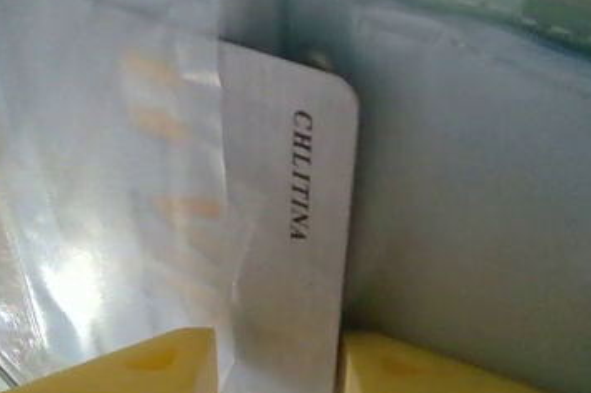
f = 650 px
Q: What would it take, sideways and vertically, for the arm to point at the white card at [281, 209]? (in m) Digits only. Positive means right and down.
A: (0.000, -0.026)
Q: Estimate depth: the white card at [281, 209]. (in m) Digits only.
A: 0.082
